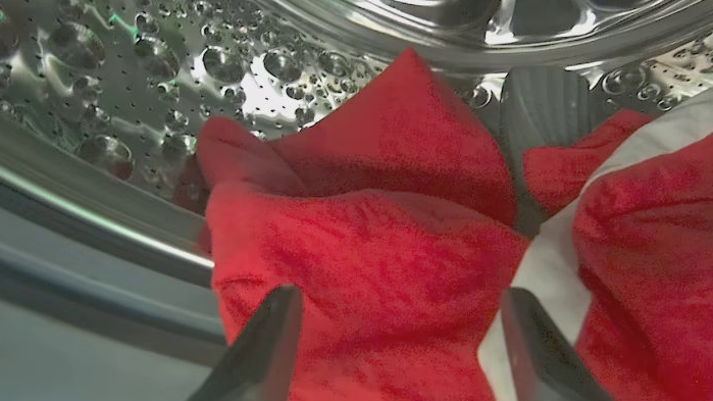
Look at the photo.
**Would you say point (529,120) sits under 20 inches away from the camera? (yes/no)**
Yes

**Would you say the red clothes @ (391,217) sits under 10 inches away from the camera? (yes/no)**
Yes

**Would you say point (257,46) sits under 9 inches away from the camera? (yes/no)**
No

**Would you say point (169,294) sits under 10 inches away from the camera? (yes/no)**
Yes

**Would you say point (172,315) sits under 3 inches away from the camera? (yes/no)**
No

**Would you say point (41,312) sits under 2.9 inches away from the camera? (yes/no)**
No

